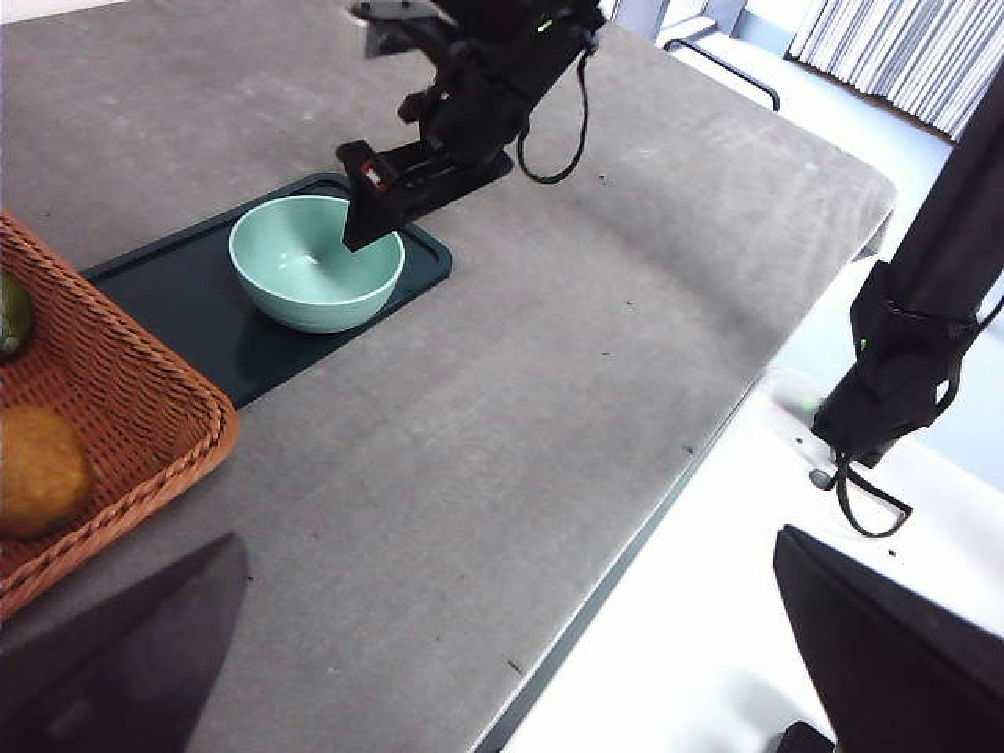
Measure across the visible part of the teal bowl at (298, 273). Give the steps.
True span: about 12.0 cm
Opposite edges: (243, 217), (382, 306)
Apparent span = sqrt((382 - 243)^2 + (306 - 217)^2) = 165 px
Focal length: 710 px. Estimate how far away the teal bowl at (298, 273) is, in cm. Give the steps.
Depth = focal length * true span / apparent span = 710 * 12.0 / 165 = 51.6 cm
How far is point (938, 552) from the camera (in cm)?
52.8
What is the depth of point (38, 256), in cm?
44.1
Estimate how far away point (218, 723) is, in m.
0.352
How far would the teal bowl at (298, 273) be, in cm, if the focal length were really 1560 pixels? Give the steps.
Depth = focal length * true span / apparent span = 1560 * 12.0 / 165 = 113.5 cm
